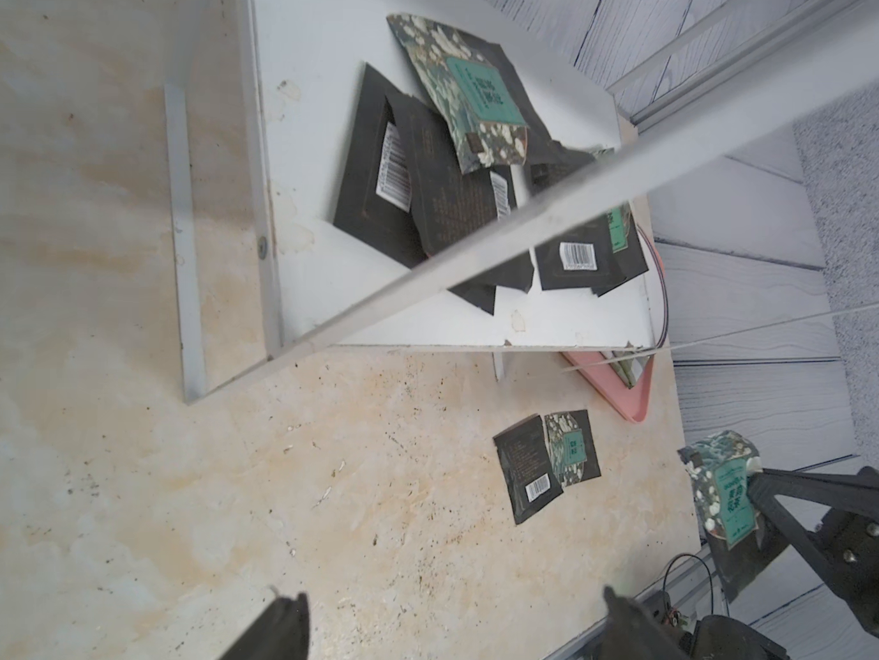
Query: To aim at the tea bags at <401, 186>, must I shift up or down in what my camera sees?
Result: up
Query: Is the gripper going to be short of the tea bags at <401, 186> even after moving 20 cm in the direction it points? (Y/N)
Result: N
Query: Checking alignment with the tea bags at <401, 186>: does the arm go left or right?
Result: left
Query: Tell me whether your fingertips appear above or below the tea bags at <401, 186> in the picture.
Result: below
